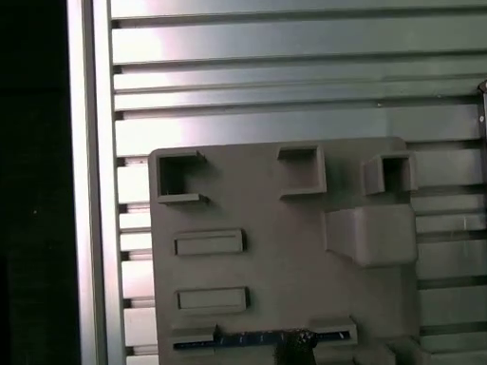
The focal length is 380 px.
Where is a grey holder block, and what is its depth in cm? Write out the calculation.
Location: (373, 236)
Opposite edges: (368, 206), (373, 266)
Apparent span = √((373 − 368)² + (266 − 206)²) = 60 px
Actual span ≈ 2.8 cm
Distance from the camera = focal length × actual span / apparent span = 380 × 2.8 / 60 = 17.7 cm
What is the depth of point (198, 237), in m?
0.298
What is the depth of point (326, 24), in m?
0.324
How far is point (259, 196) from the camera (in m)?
0.311
